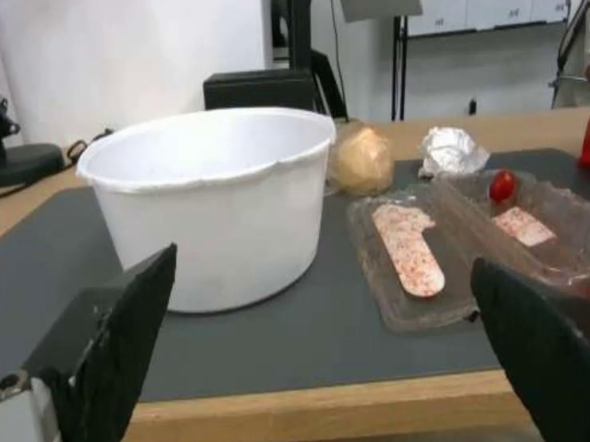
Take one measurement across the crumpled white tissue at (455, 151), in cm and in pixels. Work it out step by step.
Actual span ≈ 8.2 cm
Edges: (422, 151), (487, 151)
Span in the image = 487 - 422 = 65 px
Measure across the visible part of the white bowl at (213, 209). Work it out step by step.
Actual span ≈ 17.5 cm
Edges: (108, 229), (323, 190)
Span in the image = √((323 - 108)² + (229 - 190)²) = 219 px
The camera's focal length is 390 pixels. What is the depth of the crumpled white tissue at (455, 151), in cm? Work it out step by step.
Distance from the camera = focal length · actual span / span in the image = 390 · 8.2 / 65 = 49.2 cm
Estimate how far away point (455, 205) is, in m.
0.402
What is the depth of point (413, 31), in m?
2.649
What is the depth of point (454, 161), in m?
0.512
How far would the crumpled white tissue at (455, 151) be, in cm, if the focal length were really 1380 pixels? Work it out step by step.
Distance from the camera = focal length · actual span / span in the image = 1380 · 8.2 / 65 = 174.1 cm
